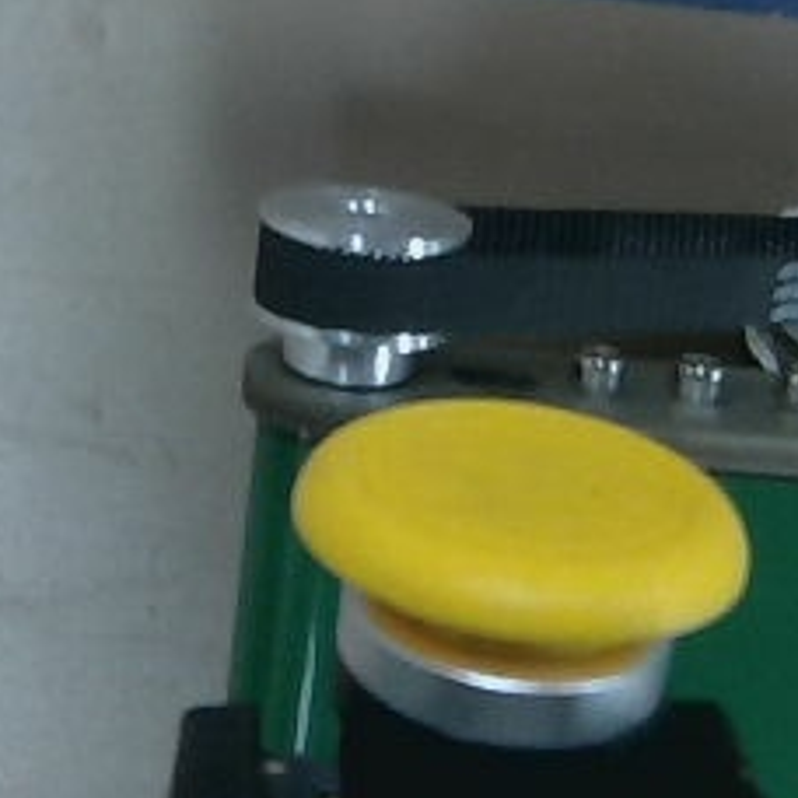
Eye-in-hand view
longest dimension the yellow-capped button at [516, 526]
=> Estimated 0.040 meters.
